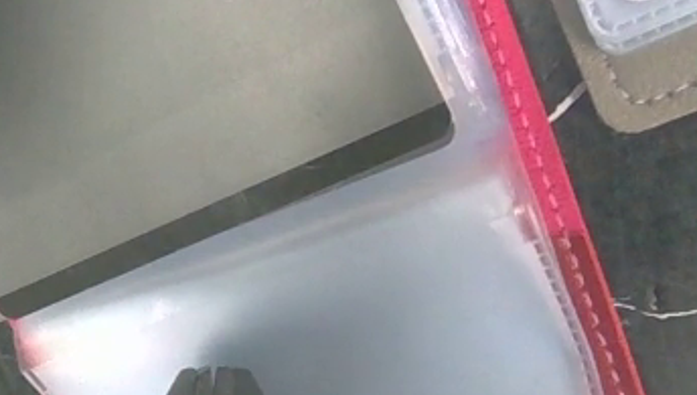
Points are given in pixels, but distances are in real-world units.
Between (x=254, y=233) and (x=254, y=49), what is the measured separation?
0.091 ft

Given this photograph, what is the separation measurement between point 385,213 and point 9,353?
8.9 centimetres

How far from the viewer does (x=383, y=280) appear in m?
0.130

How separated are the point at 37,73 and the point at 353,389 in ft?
0.224

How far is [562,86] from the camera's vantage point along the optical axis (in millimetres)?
127

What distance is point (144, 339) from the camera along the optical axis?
0.472ft

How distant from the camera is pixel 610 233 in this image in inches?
5.16

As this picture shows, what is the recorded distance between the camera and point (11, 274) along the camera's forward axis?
14.3 cm

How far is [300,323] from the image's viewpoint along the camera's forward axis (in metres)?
0.136

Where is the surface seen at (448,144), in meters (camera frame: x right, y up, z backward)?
(0.013, 0.007, -0.120)

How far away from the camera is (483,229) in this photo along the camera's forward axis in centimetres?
12.5

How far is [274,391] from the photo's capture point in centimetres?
14.1

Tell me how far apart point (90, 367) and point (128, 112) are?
5.0 centimetres

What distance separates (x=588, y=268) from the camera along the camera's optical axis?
12.7cm

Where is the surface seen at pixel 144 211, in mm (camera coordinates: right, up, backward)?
(-31, -2, -133)

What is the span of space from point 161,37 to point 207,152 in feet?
0.057

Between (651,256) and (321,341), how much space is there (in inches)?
1.93

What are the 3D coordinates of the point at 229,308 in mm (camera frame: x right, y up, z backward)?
(-19, -18, -138)
